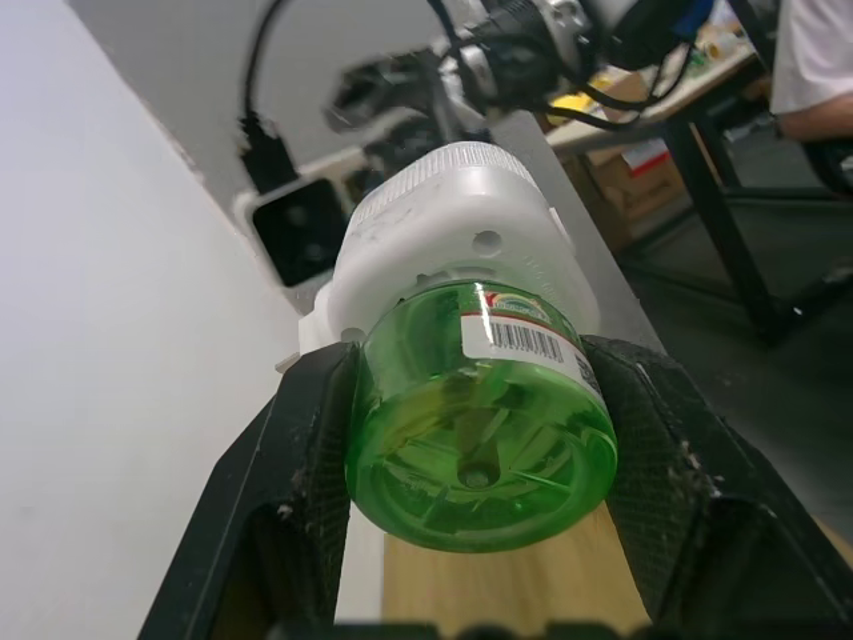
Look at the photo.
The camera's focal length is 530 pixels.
true width of the green bottle (cm) = 3.8
